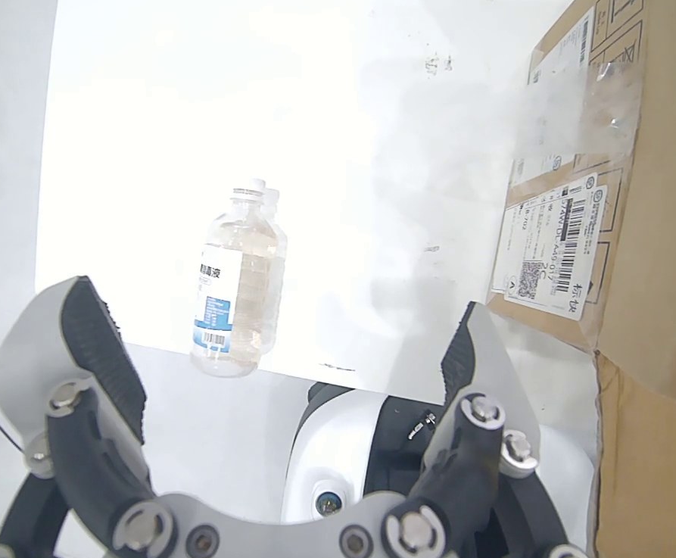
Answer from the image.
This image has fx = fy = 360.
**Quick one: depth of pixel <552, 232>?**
about 0.254 meters

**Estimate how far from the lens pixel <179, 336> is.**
about 0.371 meters

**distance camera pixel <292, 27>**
about 0.344 meters

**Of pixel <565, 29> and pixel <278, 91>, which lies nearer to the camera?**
pixel <565, 29>

